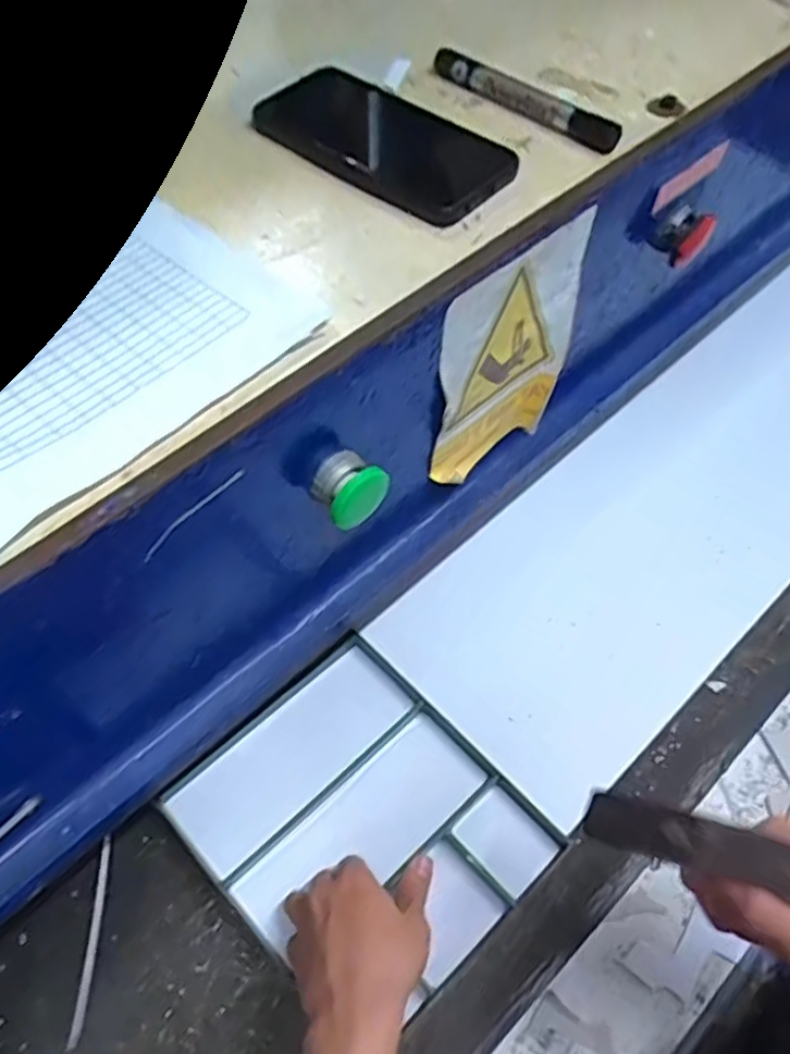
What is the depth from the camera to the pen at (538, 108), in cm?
45.3
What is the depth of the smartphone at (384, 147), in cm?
44.2
